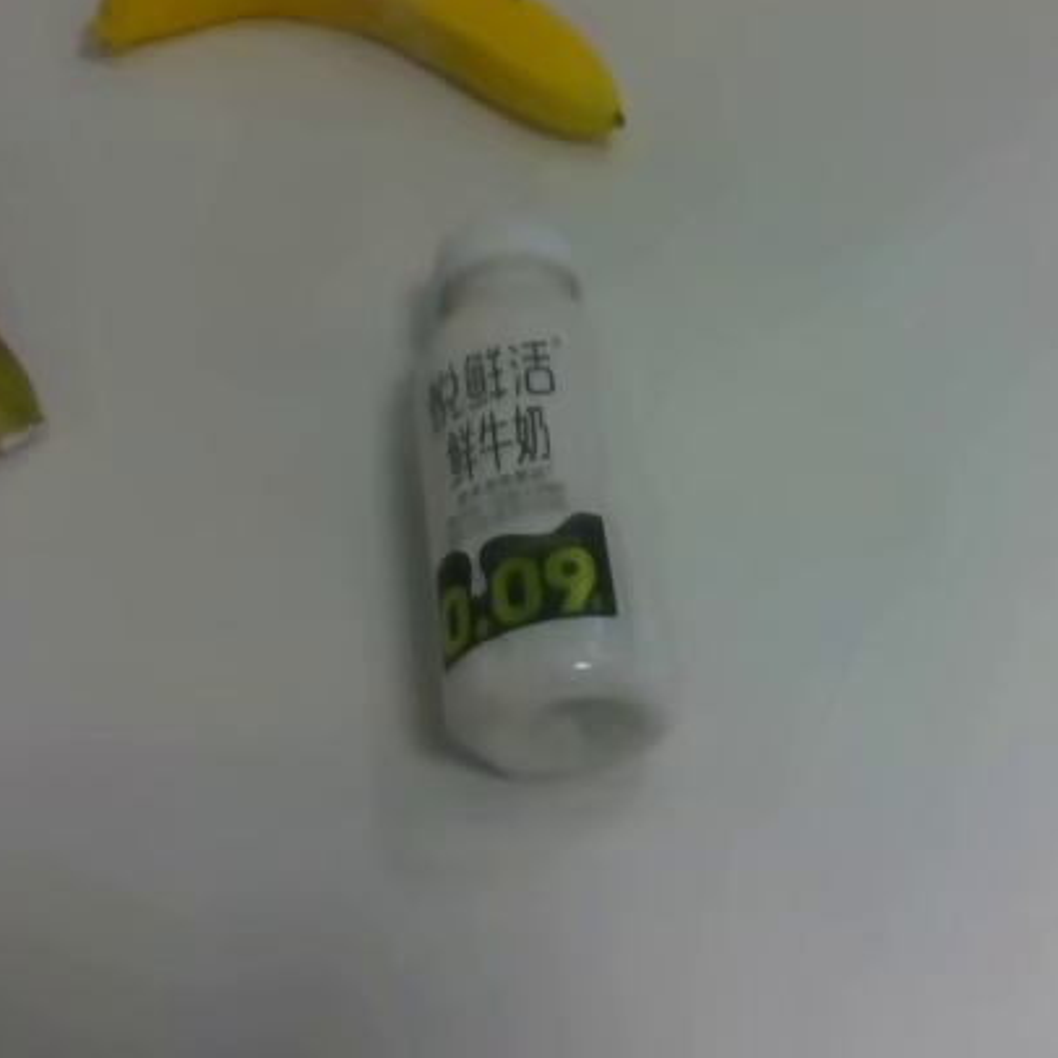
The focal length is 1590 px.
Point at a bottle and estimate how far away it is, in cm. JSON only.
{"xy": [548, 686], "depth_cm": 35.2}
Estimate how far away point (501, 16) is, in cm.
50.2
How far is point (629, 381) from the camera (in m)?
0.456
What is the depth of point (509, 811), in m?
0.385
